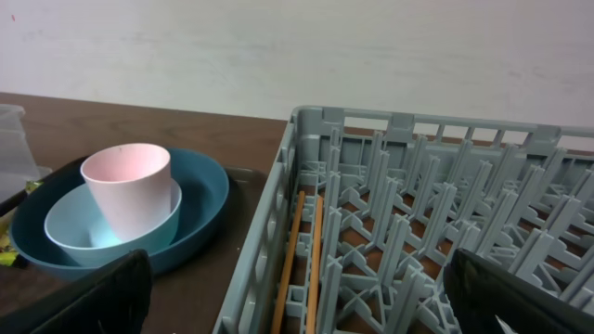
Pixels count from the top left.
**Gust hitting the bowl located at [79, 231] on its outward-facing side: would it move right or left in the photo?**
right

**Where should a robot be, right or left of the bowl located at [79, 231], to push it away from the side edge of the picture it's nearest?**
left

**If this image were projected onto a see-through screen, is the pink cup on the left or right for viewers behind the screen?**
right

